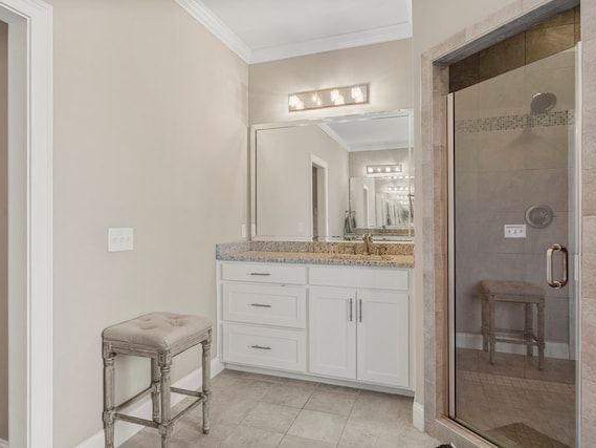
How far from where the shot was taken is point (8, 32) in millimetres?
1555

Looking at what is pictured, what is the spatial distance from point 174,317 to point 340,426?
1.15 m

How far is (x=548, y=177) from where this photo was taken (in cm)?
170

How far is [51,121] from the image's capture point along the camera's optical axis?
1622 millimetres

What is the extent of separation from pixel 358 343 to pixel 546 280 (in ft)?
4.15

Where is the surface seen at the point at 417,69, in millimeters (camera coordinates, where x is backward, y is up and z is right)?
(-2200, 883, 684)

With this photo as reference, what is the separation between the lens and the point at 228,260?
2.93 meters

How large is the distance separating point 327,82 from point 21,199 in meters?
2.45

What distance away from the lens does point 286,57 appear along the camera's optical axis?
10.9 ft

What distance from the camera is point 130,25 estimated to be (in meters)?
2.09

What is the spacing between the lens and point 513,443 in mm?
1821

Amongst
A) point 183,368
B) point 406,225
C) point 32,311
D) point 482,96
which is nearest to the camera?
point 32,311

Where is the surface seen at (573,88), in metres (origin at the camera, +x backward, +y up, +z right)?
(-1.54, 0.54, 1.09)

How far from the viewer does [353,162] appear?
318 centimetres

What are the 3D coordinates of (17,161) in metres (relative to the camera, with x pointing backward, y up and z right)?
(-1.56, 0.26, -1.17)

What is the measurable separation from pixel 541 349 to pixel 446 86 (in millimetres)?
1397

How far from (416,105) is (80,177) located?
5.99 ft

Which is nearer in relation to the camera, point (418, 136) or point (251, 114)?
point (418, 136)

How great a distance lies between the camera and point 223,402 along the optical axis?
2.49m

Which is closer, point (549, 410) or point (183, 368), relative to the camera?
point (549, 410)

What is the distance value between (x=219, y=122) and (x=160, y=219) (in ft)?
3.40

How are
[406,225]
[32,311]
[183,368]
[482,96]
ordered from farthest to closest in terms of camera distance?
[406,225]
[183,368]
[482,96]
[32,311]

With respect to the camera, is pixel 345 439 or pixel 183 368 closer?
pixel 345 439
